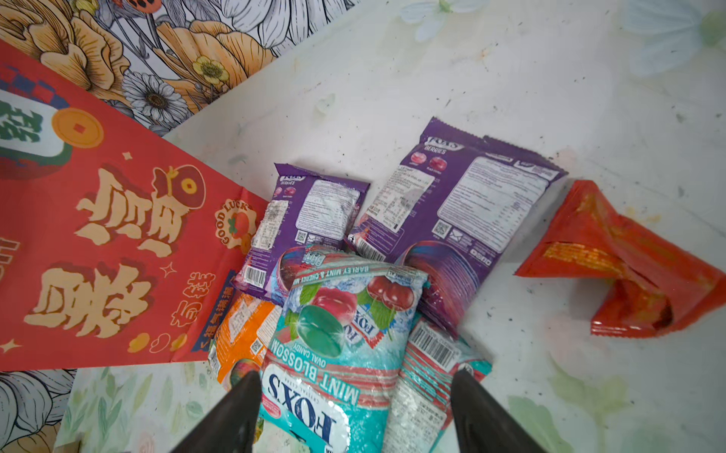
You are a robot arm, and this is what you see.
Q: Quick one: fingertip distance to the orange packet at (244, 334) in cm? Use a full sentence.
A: The gap from the gripper tips to the orange packet at (244, 334) is around 22 centimetres.
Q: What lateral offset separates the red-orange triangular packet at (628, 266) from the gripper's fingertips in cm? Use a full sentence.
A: In the left-right direction, the red-orange triangular packet at (628, 266) is displaced from the claw by 15 centimetres to the right.
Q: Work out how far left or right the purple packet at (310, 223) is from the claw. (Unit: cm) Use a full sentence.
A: Lining my fingers up with the purple packet at (310, 223) takes a sideways move of 5 centimetres to the left.
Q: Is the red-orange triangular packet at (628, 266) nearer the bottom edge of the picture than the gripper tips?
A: No.
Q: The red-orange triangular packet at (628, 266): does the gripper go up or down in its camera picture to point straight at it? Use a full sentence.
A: To face the red-orange triangular packet at (628, 266) head-on, the arm should shift in its camera frame up.
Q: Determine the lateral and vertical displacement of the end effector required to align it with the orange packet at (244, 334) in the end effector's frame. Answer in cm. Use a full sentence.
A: The alignment correction needed for the orange packet at (244, 334) in gripper coordinates is 12 centimetres to the left and 12 centimetres down.
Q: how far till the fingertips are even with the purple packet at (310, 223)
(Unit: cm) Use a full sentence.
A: Along where the gripper points, the separation between its tips and the purple packet at (310, 223) is 20 centimetres.
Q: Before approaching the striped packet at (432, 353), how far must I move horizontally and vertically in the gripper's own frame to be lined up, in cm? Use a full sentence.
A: The in-plane displacement from the gripper axis to the striped packet at (432, 353) amounts to 6 centimetres to the right and 7 centimetres down.
